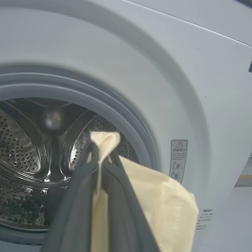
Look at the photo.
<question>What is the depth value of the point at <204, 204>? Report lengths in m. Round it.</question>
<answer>0.28</answer>
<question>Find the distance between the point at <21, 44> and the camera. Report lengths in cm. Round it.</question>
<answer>12</answer>
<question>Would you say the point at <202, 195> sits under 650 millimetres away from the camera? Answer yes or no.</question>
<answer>Yes</answer>
